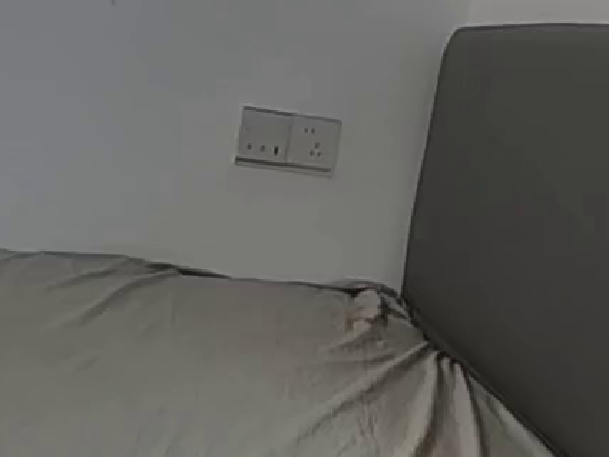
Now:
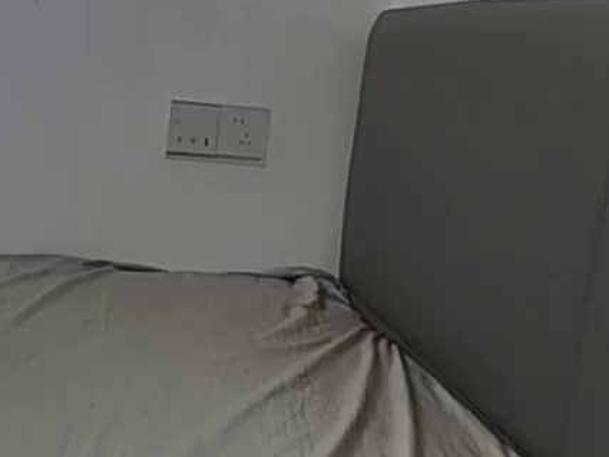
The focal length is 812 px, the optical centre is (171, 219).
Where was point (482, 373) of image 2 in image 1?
[549, 397]
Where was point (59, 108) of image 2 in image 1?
[130, 109]
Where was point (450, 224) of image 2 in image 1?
[523, 246]
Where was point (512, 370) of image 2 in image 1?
[581, 396]
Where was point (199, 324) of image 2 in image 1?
[264, 334]
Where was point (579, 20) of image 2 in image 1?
out of view
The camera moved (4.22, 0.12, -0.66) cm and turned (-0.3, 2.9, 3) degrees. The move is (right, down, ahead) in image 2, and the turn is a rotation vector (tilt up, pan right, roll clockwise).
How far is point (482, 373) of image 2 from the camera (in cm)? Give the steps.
Match in image 1: (549, 397)
Lens distortion: too large to triangulate
Depth ≈ 90.4 cm
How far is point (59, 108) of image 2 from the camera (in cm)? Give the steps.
Match in image 1: (130, 109)
Lens distortion: small
Without the rotation = (130, 109) rotated by (0.3, -2.9, -3) degrees = (83, 108)
Parallax in x = 83 − 59 = 24 px
Pixels from centre = 83 − 171 = -88 px
Depth = (focal length × move right − pixels from centre × move ahead) ÷ parallax = (812 × 4.22 − (-88) × (-0.66)) ÷ 24 = (3426.64 − 58.08) ÷ 24 = 3368.56 ÷ 24 = 140.4 cm
